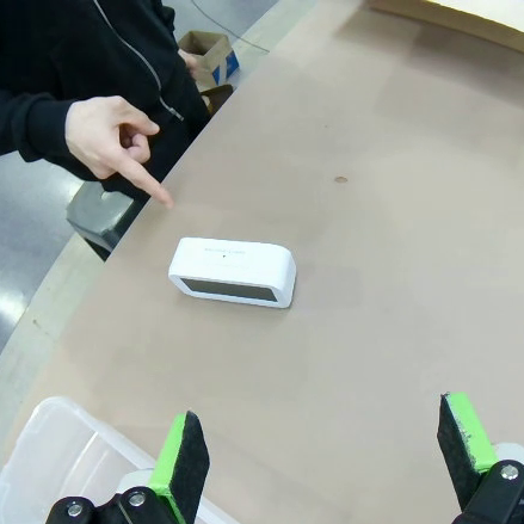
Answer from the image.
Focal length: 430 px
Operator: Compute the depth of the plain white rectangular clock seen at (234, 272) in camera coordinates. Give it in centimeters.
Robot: 45.0 centimetres
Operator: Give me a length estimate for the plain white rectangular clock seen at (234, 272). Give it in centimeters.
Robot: 14.0 centimetres
